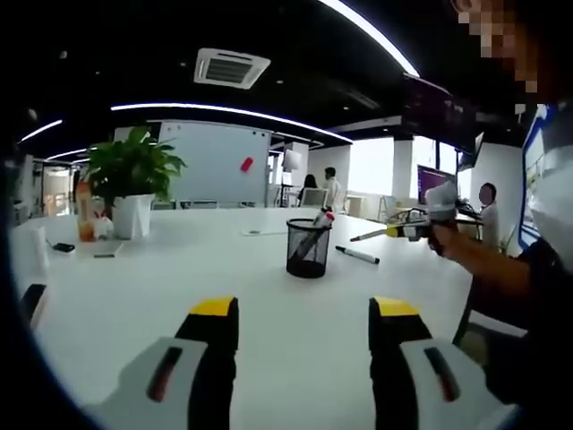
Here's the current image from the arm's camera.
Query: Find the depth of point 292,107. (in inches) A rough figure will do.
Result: The camera sees point 292,107 at a depth of 149 inches.
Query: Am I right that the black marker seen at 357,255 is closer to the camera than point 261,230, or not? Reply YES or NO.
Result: YES
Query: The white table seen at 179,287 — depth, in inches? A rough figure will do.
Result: In camera coordinates, the white table seen at 179,287 has a depth of 10 inches.
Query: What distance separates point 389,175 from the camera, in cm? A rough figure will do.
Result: Along the camera's viewing axis, point 389,175 is 439 centimetres out.
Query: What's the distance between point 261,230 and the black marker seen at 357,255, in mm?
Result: Point 261,230 and the black marker seen at 357,255 are 351 millimetres apart.
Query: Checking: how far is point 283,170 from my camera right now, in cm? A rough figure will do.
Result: The z-distance from the camera to point 283,170 is 379 centimetres.
